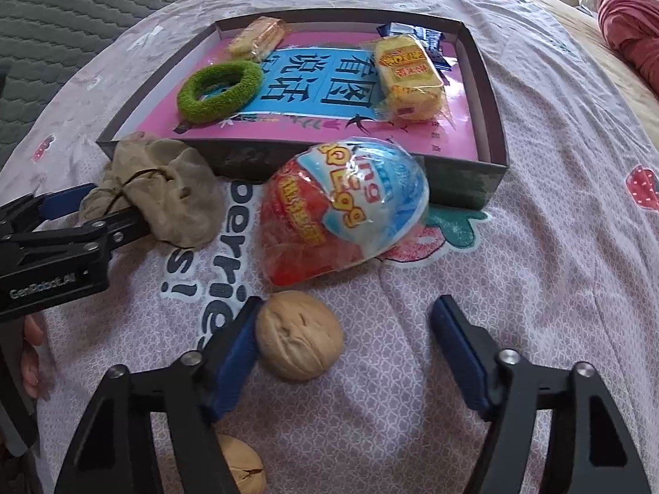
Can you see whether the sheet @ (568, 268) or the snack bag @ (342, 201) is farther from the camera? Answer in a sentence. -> Measured from the camera, the farther of the sheet @ (568, 268) and the snack bag @ (342, 201) is the sheet.
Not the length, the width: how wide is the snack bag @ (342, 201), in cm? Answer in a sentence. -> From the image, the width of the snack bag @ (342, 201) is estimated at 4.8 centimetres.
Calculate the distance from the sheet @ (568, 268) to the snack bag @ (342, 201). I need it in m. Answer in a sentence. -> The straight-line distance between the sheet @ (568, 268) and the snack bag @ (342, 201) is 0.127 metres.
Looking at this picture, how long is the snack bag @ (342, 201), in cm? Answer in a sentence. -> The span of the snack bag @ (342, 201) along its longest direction is 7.0 centimetres.
